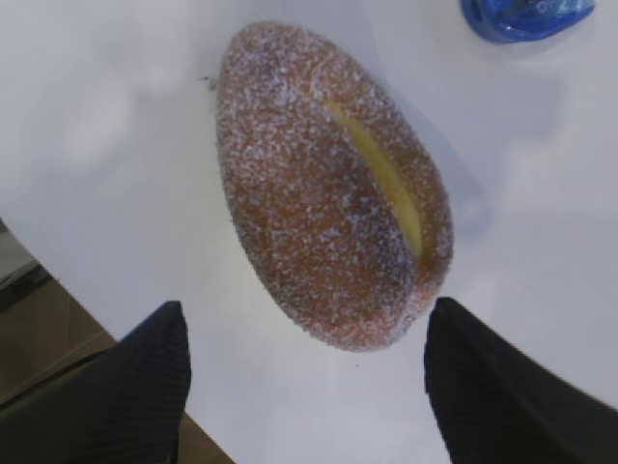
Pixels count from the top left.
Input: In the left-right direction, how far is the bread located at (333, 185) from the fingers?
Output: right by 0.8 cm
Input: Does the hand have to go higher or lower in its camera image to point at the bread located at (333, 185)?
Output: up
Input: After going 3.7 cm forward, am I still short of the bread located at (333, 185)? Yes or no?
Output: no
